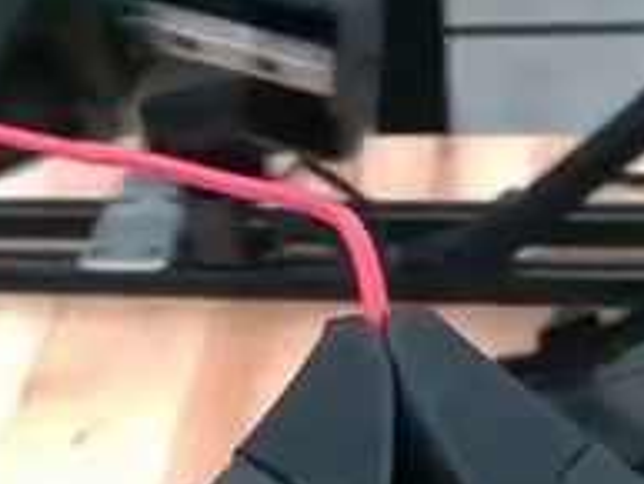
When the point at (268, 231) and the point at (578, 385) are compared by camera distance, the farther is the point at (268, 231).
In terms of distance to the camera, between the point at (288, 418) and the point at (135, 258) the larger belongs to the point at (135, 258).
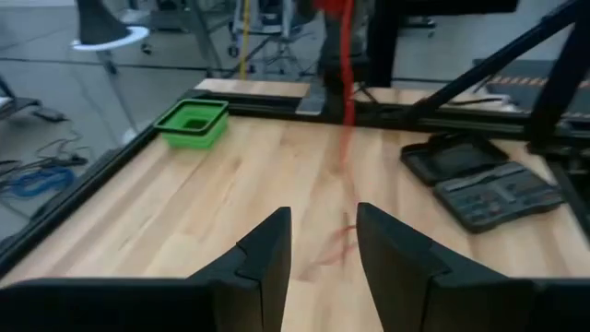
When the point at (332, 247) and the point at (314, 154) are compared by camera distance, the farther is the point at (314, 154).
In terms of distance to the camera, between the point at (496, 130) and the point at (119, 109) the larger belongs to the point at (119, 109).
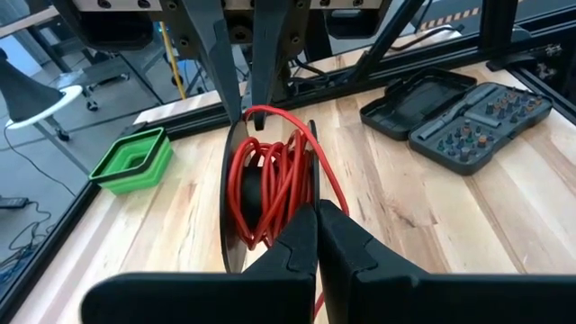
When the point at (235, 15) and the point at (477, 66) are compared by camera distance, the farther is the point at (477, 66).
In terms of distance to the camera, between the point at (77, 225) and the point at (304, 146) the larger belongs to the point at (77, 225).
